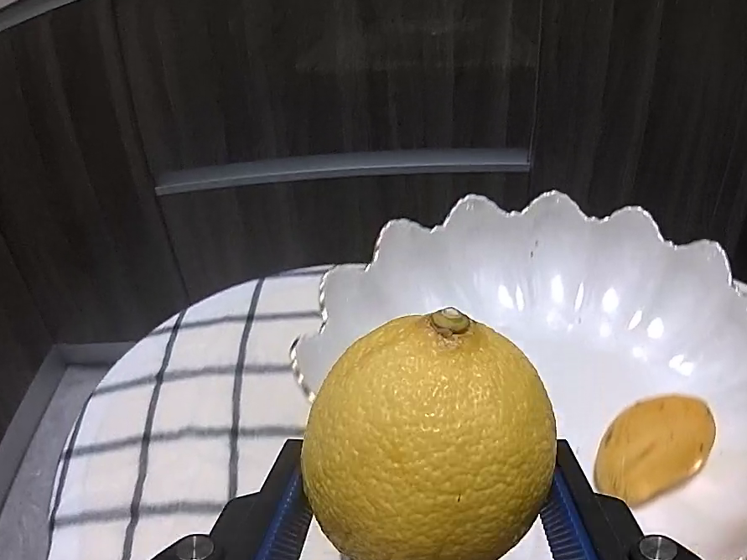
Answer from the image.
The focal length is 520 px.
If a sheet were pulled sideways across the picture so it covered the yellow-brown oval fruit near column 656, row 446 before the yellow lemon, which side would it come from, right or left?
right
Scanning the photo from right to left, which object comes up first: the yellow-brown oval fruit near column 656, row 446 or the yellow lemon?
the yellow-brown oval fruit
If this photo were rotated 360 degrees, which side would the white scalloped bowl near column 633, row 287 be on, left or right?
right
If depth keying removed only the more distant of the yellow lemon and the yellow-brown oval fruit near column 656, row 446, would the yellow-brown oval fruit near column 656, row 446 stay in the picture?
no
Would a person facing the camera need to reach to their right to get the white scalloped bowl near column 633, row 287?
no
